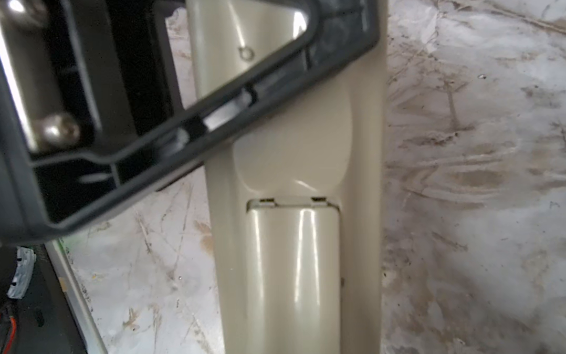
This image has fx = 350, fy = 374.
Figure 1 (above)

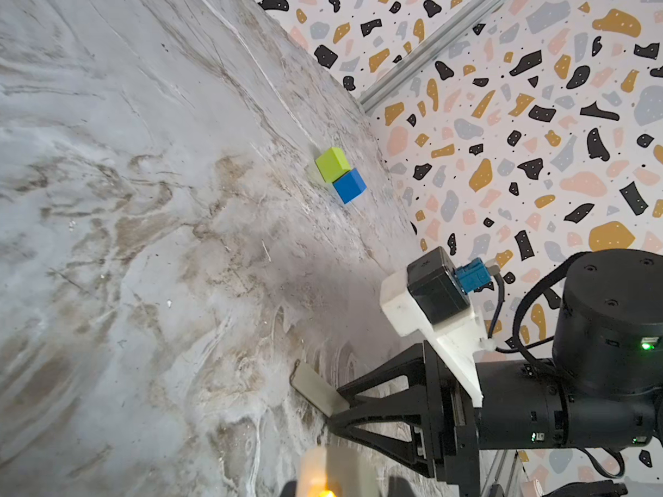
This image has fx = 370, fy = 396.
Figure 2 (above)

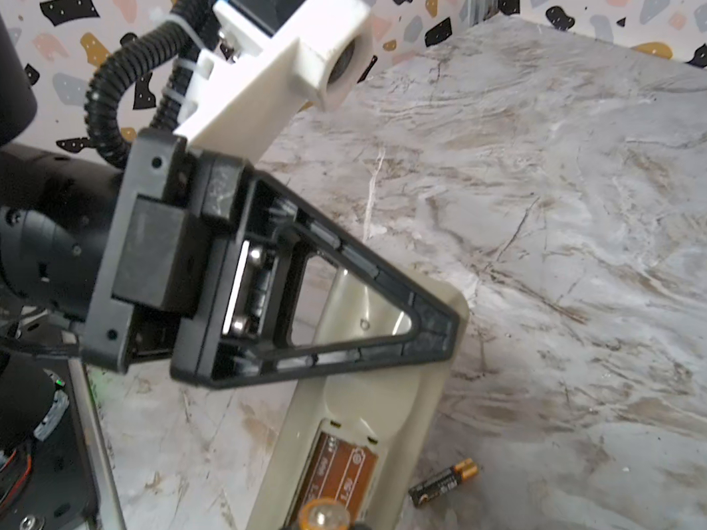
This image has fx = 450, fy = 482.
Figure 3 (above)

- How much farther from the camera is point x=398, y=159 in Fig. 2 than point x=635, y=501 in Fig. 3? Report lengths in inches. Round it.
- 24 inches
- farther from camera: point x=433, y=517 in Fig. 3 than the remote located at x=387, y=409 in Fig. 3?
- yep
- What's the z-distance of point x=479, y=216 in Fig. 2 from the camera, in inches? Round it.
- approx. 30 inches
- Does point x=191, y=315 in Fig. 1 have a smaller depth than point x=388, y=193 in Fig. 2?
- yep
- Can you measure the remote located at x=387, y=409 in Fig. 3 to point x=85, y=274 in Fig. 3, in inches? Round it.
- approx. 4 inches
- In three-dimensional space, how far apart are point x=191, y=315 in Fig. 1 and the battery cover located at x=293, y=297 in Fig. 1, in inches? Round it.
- approx. 6 inches
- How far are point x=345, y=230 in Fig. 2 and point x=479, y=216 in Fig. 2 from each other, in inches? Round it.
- approx. 16 inches
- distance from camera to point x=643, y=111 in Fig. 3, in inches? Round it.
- approx. 20 inches
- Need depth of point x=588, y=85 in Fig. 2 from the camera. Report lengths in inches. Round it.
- approx. 27 inches
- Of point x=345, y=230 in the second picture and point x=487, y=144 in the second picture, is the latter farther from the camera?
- yep
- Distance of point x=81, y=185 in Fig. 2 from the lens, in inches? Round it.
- approx. 8 inches
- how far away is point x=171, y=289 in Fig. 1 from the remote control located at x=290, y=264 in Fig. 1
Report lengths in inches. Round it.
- approx. 7 inches
